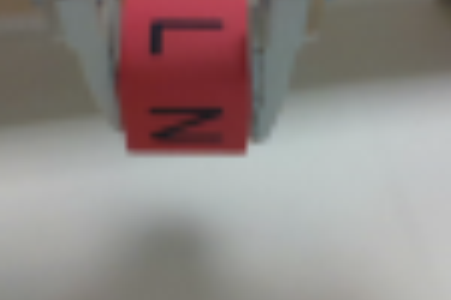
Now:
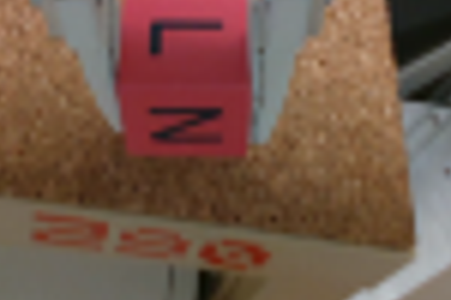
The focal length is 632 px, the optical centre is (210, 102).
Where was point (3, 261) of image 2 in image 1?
[329, 69]
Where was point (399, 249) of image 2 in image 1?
out of view
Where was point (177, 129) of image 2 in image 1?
moved
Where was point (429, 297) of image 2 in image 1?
out of view
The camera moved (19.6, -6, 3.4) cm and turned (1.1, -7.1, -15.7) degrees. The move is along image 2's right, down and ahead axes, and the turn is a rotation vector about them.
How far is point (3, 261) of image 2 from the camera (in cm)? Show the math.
Same point in image 1: (329, 69)
Lens distortion: small
Without the rotation = (329, 69) rotated by (-1.1, 7.1, 15.7) degrees = (414, 126)
Shift in x = 414 − 3 = 411 px
Pixels from centre = 414 − 210 = 204 px
Depth = (focal length × move right − pixels from centre × move ahead) ÷ shift = (632 × 19.6 − 204 × 3.4) ÷ 411 = (12387.2 − 693.6) ÷ 411 = 11693.6 ÷ 411 = 28.5 cm
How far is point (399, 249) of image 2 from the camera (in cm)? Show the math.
Same point in image 1: out of view, so can't triangulate
Depth ≈ 20.9 cm
